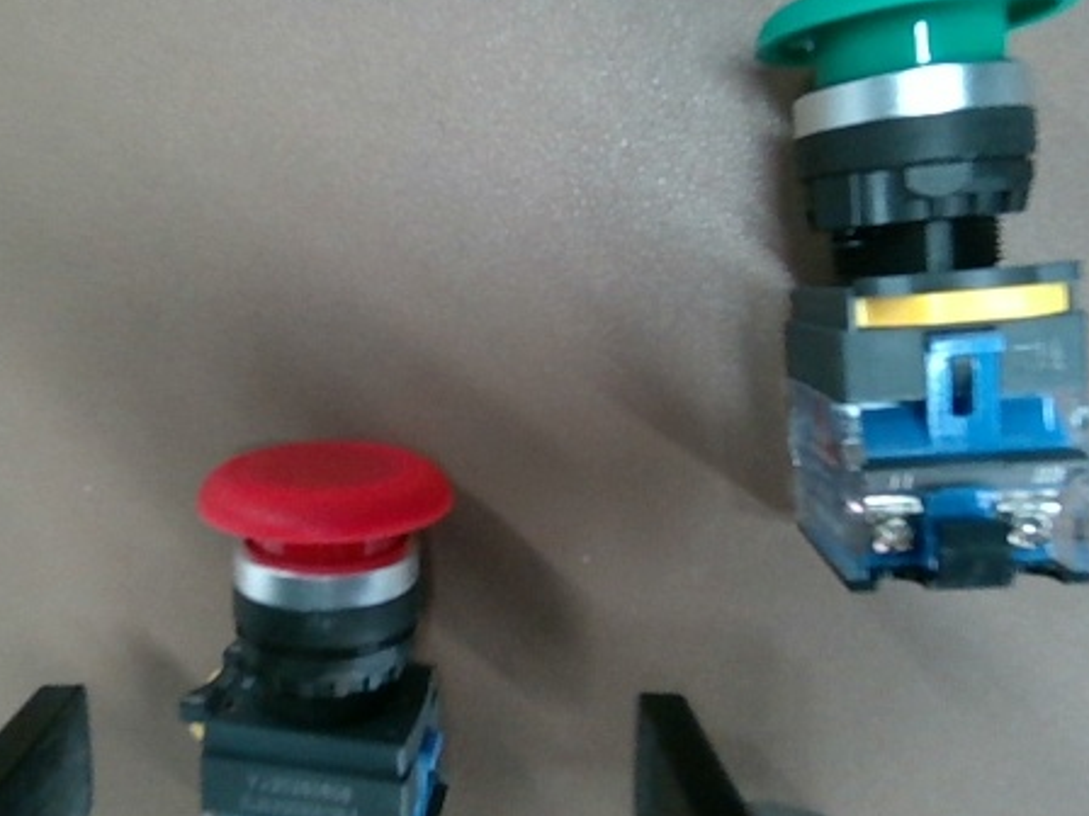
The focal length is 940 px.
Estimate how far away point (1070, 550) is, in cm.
11.8
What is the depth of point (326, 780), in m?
0.141
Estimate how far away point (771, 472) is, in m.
0.153
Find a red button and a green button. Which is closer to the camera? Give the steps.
Red button: pixel (326, 506), depth ~ 13.5 cm
Green button: pixel (949, 8), depth ~ 11.5 cm
Compare the depths: 11.5 < 13.5
Answer: green button
